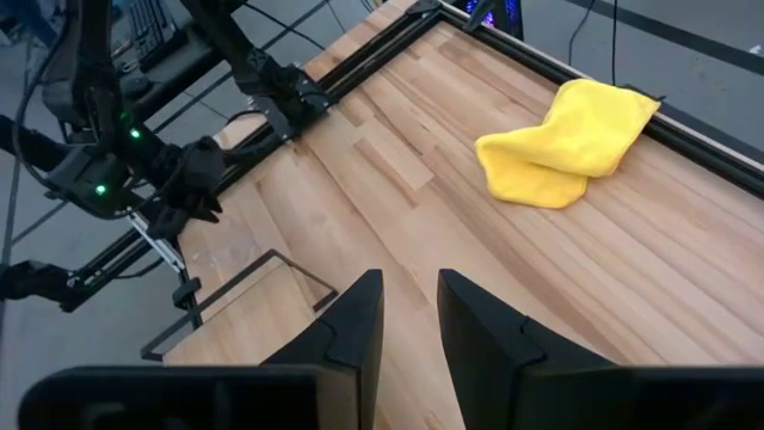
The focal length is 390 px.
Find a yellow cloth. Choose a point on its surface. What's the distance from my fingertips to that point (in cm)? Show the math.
Where the fingertips would meet: at (418, 284), depth ≈ 10.9 cm
Yellow cloth: at (540, 160), depth ≈ 55.1 cm
Forward = object depth − fingertip depth = 55.1 − 10.9 = 44.2 cm
Right of the fingertips ≈ 21.7 cm
Down from the fingertips ≈ -10.1 cm
Total distance = √(forward² + right² + down²) = √(44.2² + 21.7² + (-10.1)²) = 50.3 cm
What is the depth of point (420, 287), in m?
0.560
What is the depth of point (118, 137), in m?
0.479
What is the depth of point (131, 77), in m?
1.054
